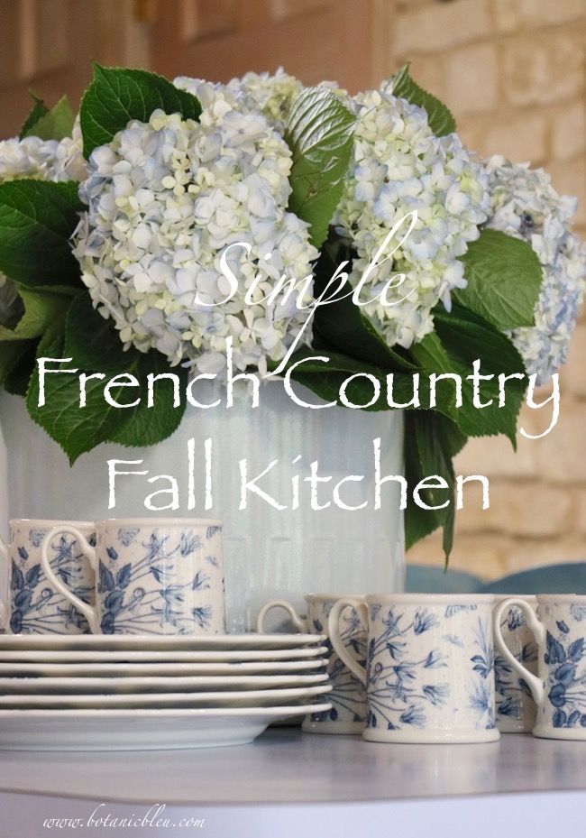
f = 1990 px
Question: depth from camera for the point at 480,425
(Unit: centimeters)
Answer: About 143.5 cm from the camera.

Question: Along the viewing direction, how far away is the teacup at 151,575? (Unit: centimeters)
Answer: The depth is 126.8 cm.

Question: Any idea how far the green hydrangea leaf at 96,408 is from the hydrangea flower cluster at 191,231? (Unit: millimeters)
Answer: It's about 140 mm.

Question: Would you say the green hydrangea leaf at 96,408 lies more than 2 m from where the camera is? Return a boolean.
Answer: false

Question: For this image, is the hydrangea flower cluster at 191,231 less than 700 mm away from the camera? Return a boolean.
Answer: false

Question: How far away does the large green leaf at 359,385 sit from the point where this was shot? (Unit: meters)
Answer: The depth is 1.385 m.

